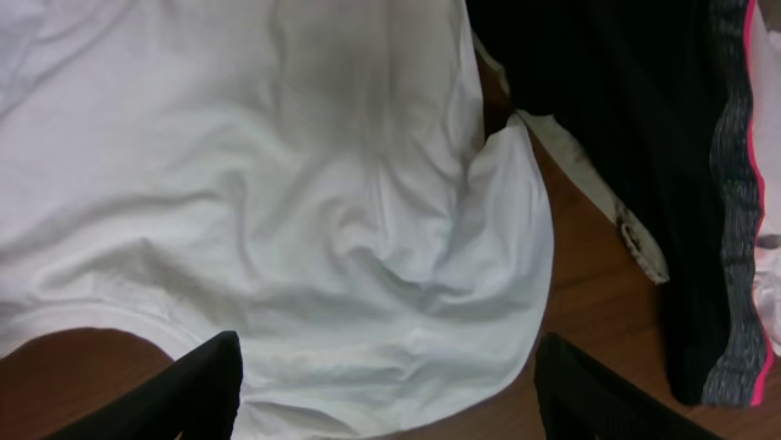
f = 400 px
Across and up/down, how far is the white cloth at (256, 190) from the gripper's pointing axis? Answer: Left by 9.8cm; down by 3.2cm
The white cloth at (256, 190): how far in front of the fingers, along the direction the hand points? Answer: 20.3cm
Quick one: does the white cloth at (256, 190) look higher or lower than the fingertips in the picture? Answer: Higher
